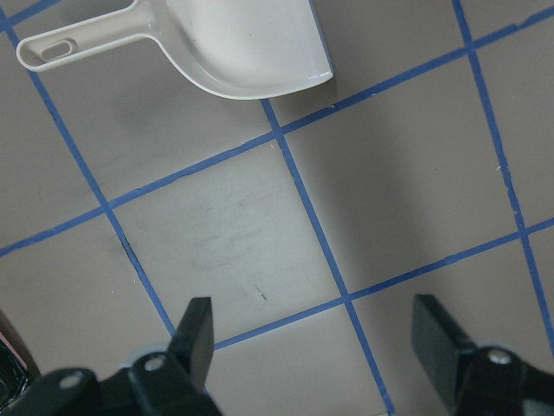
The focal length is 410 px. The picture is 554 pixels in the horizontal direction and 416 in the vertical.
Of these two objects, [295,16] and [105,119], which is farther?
[105,119]

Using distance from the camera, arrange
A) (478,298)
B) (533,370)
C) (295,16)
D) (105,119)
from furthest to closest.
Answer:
(478,298) → (105,119) → (295,16) → (533,370)

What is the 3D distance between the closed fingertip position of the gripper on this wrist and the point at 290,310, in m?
0.396

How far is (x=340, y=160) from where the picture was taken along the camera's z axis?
49.1cm

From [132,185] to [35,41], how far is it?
0.598ft

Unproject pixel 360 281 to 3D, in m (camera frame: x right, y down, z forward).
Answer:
(0.100, 0.097, 0.530)

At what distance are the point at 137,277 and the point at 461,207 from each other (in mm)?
426

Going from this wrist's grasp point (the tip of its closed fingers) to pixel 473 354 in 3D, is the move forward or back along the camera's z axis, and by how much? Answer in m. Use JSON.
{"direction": "back", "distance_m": 0.050}

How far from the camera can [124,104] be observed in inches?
18.85

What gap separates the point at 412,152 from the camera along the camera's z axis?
1.599ft

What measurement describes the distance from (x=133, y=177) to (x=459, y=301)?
44.8 centimetres

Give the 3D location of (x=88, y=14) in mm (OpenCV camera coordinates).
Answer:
(-220, -217, 454)

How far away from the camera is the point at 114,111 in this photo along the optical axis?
48.1 cm

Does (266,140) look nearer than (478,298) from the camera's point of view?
Yes

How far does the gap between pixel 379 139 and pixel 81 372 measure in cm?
43.6

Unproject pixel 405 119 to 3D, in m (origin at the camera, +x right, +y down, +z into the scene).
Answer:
(0.143, -0.103, 0.478)

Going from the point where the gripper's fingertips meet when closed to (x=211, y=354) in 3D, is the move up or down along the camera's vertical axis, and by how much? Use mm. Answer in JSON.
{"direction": "down", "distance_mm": 19}

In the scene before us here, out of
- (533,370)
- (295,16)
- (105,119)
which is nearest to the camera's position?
(533,370)

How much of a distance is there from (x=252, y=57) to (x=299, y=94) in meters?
0.068

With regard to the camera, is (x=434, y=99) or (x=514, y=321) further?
(x=514, y=321)

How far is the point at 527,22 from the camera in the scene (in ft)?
1.475

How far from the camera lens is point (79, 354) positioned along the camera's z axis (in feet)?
1.853

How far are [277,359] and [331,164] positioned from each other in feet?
0.918

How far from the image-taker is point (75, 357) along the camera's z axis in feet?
1.859

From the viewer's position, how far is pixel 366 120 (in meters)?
0.479

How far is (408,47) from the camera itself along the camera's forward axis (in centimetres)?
45.8

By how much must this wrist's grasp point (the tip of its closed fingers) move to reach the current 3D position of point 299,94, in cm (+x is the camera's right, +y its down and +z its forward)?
(0.6, -16.9, 31.4)
